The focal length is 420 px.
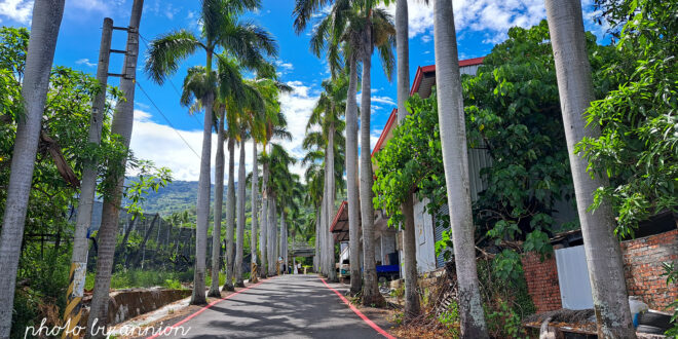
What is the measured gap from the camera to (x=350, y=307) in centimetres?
1441

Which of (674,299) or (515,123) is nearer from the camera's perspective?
(674,299)

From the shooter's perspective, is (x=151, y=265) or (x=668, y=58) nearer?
(x=668, y=58)

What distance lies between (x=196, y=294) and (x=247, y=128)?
47.4ft

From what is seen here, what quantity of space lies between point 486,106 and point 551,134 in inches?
63.9

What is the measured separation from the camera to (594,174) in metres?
5.48

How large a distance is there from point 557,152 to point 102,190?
1034cm

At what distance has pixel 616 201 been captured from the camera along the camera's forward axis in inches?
188

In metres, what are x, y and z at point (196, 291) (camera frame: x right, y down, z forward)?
(-5.51, 4.72, 16.38)

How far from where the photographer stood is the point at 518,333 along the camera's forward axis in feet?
25.7

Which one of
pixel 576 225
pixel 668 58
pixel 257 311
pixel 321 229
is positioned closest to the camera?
pixel 668 58

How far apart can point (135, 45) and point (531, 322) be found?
10.8 metres

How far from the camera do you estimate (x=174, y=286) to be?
20.6 metres

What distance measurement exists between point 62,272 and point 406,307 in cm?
791

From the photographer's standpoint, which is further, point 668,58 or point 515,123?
point 515,123

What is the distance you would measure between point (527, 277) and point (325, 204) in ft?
114

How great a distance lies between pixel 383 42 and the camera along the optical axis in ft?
58.6

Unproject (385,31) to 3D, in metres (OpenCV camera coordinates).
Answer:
(1.95, -5.77, 17.66)

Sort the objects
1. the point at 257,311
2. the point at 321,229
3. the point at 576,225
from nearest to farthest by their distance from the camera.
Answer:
1. the point at 576,225
2. the point at 257,311
3. the point at 321,229

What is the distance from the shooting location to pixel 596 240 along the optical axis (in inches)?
215

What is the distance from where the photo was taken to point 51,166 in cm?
873

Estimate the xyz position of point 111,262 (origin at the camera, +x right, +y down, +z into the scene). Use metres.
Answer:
(-5.17, 2.11, 9.60)

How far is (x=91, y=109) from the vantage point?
29.5 feet
